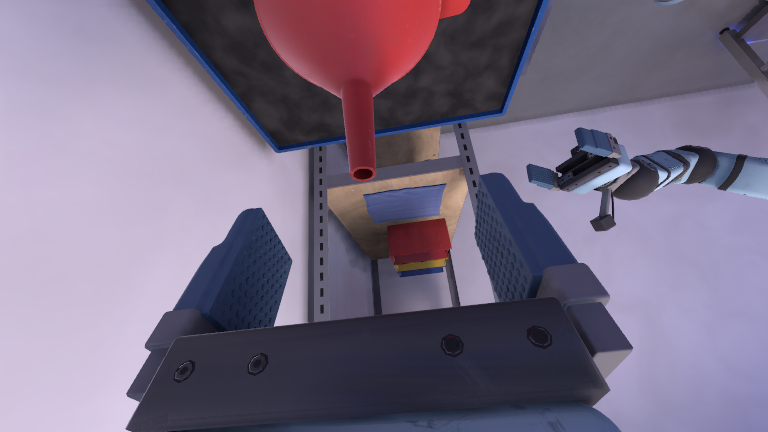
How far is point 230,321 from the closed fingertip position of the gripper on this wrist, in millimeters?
69

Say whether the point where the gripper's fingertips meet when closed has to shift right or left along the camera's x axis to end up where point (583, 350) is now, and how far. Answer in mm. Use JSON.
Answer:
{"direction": "right", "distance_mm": 43}

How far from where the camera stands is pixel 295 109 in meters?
0.48

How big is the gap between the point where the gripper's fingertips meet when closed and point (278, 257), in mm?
49

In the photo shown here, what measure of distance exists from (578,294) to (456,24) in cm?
41.0

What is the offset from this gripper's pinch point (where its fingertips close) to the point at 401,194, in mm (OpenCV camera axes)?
(57, -68, 705)

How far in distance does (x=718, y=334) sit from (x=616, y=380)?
58.1 cm

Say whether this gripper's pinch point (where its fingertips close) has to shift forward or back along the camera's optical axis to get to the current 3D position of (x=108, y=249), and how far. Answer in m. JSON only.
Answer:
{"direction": "forward", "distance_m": 0.118}

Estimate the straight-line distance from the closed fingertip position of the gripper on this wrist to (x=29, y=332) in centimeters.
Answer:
26.1

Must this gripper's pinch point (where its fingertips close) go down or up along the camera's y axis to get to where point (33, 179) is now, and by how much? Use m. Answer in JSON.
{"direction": "up", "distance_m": 0.030}

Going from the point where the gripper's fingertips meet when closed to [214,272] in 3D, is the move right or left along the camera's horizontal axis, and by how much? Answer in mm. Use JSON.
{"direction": "left", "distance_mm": 54}

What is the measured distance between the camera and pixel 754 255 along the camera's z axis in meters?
1.52

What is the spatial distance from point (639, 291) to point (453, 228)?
4.015 feet

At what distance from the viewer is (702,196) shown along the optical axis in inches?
65.95

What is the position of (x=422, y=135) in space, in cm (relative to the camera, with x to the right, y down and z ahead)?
(17.6, -36.8, 126.2)

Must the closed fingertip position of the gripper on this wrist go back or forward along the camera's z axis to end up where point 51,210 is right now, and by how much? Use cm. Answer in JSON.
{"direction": "forward", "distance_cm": 8.2}

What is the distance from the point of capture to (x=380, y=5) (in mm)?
138

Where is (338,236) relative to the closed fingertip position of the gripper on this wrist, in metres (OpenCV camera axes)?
(-0.167, 0.074, 0.907)

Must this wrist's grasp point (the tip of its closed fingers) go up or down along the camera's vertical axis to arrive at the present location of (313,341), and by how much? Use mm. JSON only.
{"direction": "down", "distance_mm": 26}

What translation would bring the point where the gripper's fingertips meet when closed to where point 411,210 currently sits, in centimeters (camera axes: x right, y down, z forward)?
(10.0, -2.2, 82.7)
